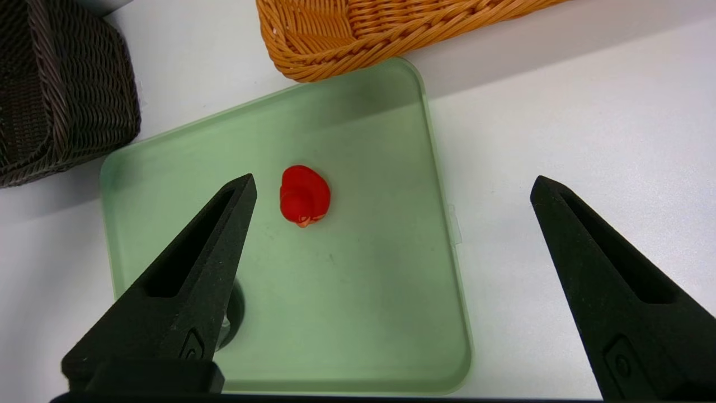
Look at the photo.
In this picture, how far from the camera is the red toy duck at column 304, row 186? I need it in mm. 304 mm.
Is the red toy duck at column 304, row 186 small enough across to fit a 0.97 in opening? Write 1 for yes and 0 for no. 0
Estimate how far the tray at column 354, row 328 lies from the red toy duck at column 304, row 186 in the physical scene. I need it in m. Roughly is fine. 0.13 m.
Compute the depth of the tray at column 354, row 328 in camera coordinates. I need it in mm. 316 mm.
